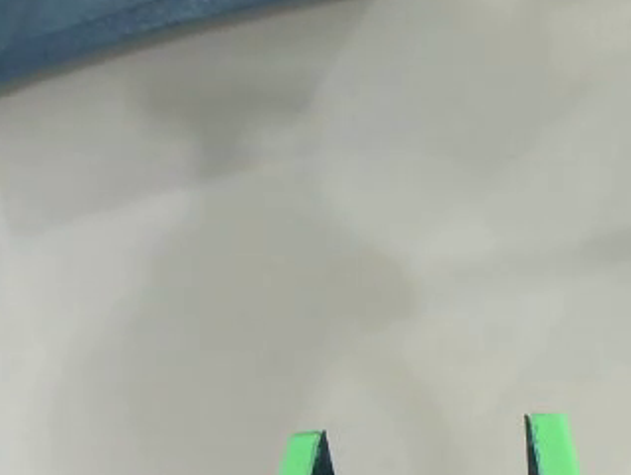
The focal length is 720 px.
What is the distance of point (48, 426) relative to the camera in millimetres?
349

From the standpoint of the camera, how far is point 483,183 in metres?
0.36

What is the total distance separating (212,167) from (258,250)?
4.6 cm

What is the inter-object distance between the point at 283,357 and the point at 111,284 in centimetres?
9.4

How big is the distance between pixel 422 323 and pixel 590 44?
17.7cm

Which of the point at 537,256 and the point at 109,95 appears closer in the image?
the point at 109,95

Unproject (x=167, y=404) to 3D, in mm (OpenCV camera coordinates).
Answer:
(-77, 84, 355)

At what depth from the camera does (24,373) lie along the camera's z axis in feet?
1.13

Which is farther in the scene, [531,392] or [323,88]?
[531,392]

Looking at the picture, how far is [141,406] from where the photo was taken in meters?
0.35

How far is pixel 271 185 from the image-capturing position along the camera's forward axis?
1.151 ft

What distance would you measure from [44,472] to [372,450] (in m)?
0.18

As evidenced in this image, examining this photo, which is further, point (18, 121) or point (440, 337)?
point (440, 337)

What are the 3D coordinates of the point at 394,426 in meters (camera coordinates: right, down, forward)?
(0.040, 0.099, 0.367)

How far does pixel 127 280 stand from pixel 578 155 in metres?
0.24

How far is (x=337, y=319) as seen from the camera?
0.36m

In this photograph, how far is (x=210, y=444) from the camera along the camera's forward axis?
358 mm

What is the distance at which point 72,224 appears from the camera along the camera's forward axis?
0.34 metres

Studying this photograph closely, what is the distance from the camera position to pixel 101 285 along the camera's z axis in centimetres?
34.7

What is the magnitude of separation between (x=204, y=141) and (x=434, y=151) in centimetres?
11.4

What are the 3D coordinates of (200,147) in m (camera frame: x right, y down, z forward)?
(-0.056, -0.044, 0.346)
